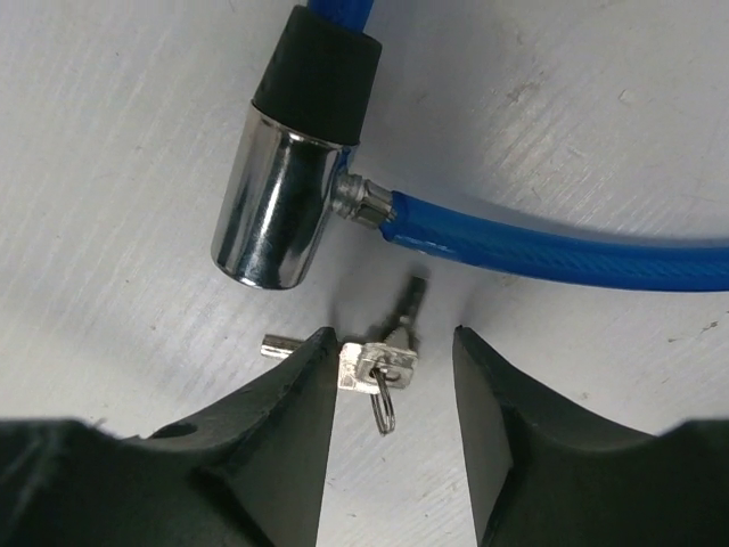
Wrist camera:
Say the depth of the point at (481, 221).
4.8 inches.
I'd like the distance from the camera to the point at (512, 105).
I'd say 4.6 inches.
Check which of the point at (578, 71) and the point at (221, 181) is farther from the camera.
That would be the point at (221, 181).
